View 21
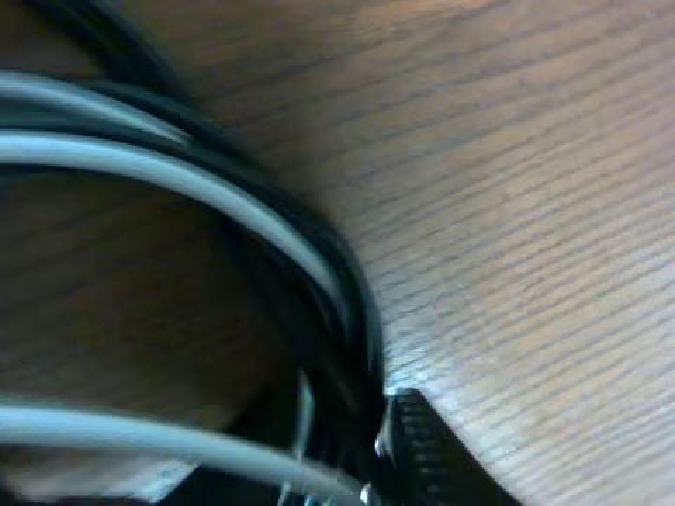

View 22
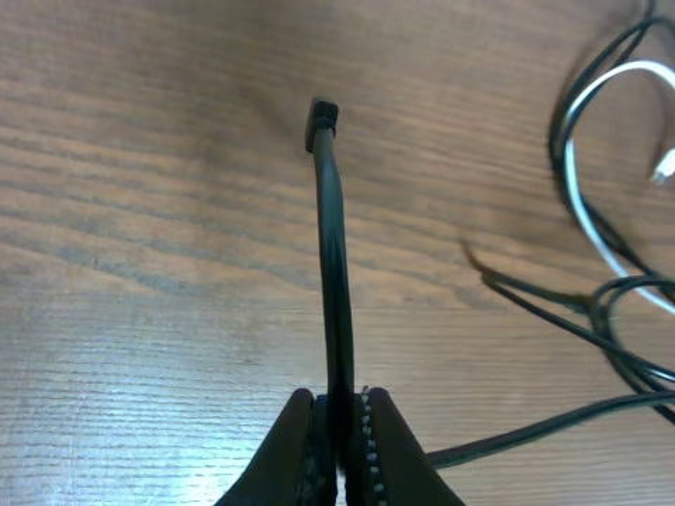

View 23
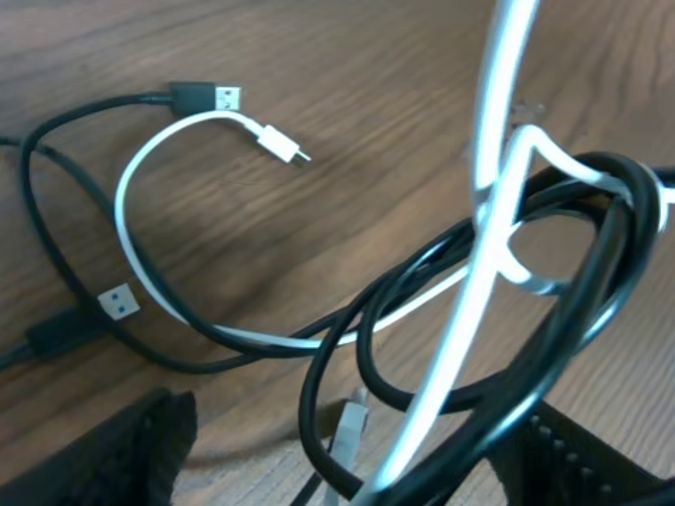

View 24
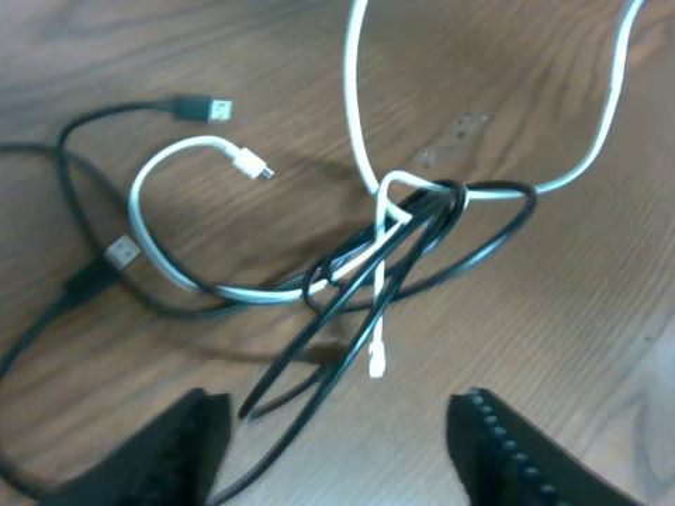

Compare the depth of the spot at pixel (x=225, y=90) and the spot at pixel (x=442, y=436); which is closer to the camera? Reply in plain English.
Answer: I'd say the spot at pixel (x=442, y=436).
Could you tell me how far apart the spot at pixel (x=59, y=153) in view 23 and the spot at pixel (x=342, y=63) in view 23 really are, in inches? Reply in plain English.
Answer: I'd say 6.3 inches.
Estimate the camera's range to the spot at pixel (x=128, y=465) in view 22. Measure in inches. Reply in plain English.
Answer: Depth: 8.9 inches.
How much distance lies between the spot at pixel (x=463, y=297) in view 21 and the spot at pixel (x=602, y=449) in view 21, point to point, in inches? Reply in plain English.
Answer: Best guess: 2.8 inches.
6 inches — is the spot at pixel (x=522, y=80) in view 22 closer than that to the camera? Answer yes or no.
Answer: no
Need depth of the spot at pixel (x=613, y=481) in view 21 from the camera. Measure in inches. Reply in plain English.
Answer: That's 5.3 inches.
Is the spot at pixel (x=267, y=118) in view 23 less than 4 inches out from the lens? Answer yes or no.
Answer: no
